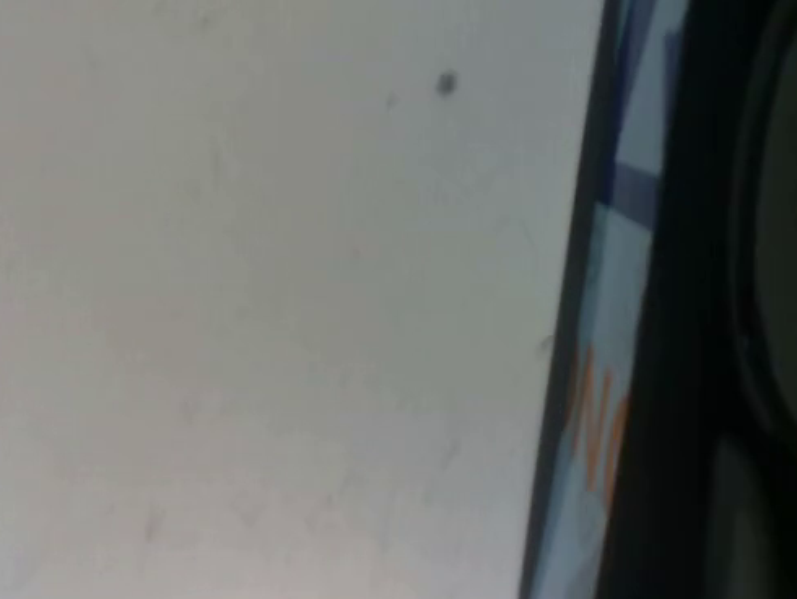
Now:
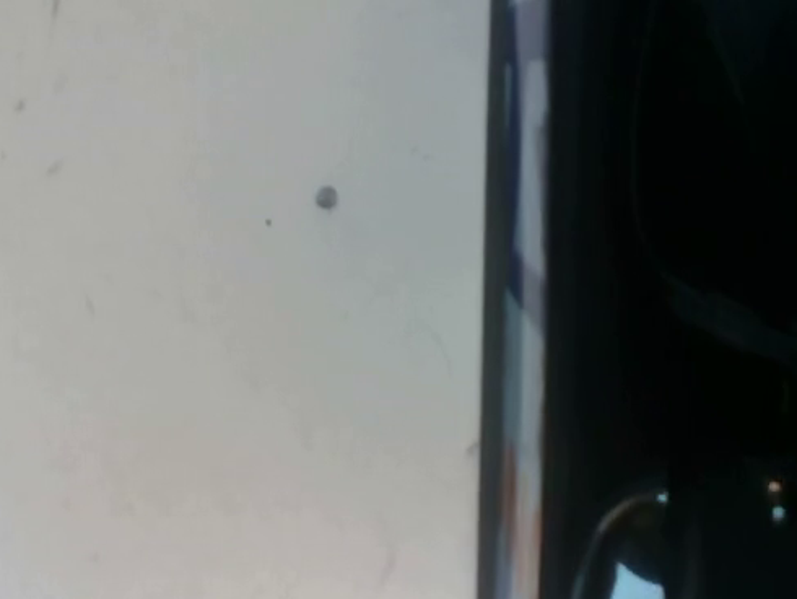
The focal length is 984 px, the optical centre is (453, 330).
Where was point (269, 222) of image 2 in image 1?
[389, 101]
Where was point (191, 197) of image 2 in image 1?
[319, 70]
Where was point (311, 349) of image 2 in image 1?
[412, 226]
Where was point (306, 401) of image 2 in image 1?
[402, 275]
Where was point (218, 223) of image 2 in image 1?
[342, 98]
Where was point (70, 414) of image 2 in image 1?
[182, 264]
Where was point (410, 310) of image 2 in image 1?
[509, 199]
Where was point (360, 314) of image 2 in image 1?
[462, 199]
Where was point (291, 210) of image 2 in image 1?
[411, 93]
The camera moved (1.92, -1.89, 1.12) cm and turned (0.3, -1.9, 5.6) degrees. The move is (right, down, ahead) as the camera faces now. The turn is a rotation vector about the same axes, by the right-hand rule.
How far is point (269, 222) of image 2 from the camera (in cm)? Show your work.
In image 1: (389, 101)
Lens distortion: small
With the camera's turn undone = (389, 101) rotated by (-0.3, 1.9, -5.6) degrees = (400, 113)
Shift in x = 400 − 269 = 131 px
Pixels from centre = 400 − 453 = -53 px
Depth = (focal length × move right − pixels from centre × move ahead) / shift = (984 × 1.92 − (-53) × 1.12) / 131 = (1889.28 − (-59.36)) / 131 = 1948.64 / 131 = 14.9 cm
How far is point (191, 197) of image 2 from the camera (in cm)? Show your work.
In image 1: (319, 70)
Lens distortion: small
With the camera's turn undone = (319, 70) rotated by (-0.3, 1.9, -5.6) degrees = (328, 89)
Shift in x = 328 − 191 = 137 px
Pixels from centre = 328 − 453 = -125 px
Depth = (focal length × move right − pixels from centre × move ahead) / shift = (984 × 1.92 − (-125) × 1.12) / 137 = (1889.28 − (-140)) / 137 = 2029.28 / 137 = 14.8 cm
